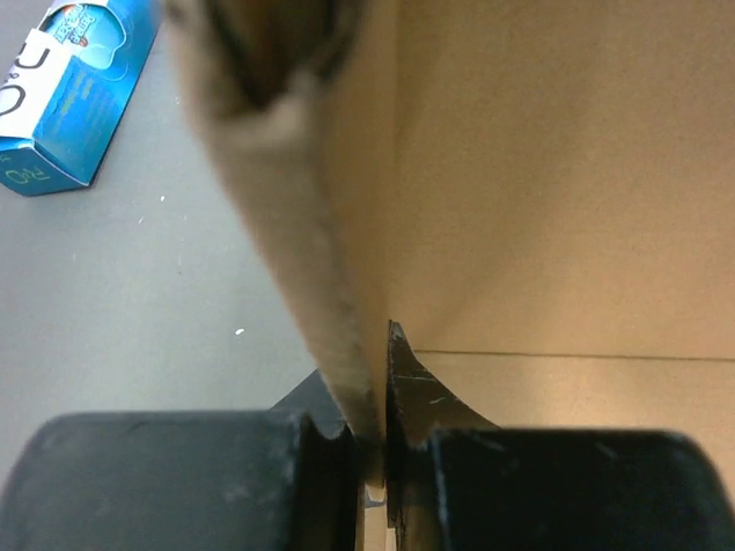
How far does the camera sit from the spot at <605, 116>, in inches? 3.6
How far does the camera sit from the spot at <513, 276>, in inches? 5.8
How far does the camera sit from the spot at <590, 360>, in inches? 7.5
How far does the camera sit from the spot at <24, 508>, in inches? 1.2
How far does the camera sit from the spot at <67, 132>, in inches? 10.5
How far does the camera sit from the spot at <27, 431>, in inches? 8.3
